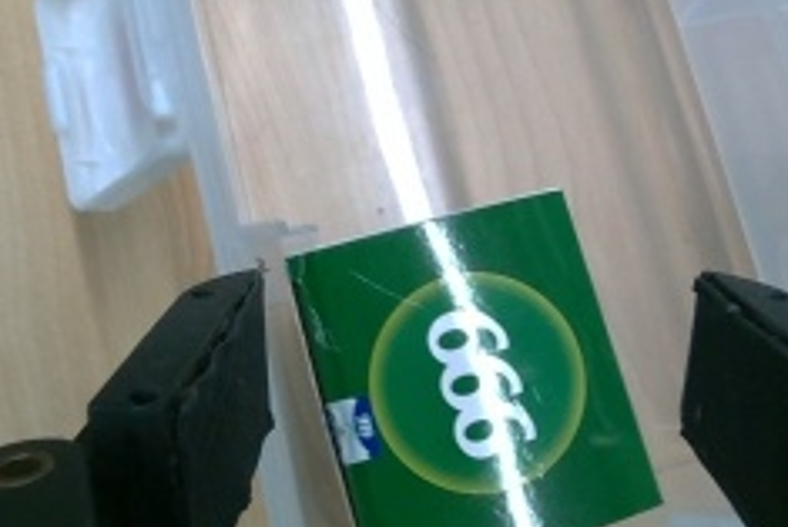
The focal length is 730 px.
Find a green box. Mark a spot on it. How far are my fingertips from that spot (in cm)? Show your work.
Where the fingertips would meet: pixel (472, 317), depth: about 11.2 cm
Green box: pixel (481, 424), depth: about 17.6 cm
Forward = object depth - fingertip depth = 17.6 - 11.2 = 6.4 cm
Right of the fingertips: about 0.7 cm
Down from the fingertips: about 3.0 cm
Distance = sqrt(forward^2 + right^2 + down^2) = sqrt(6.4^2 + 0.7^2 + 3.0^2) = 7.1 cm
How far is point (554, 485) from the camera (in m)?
0.175
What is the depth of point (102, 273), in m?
0.248
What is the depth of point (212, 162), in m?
0.169
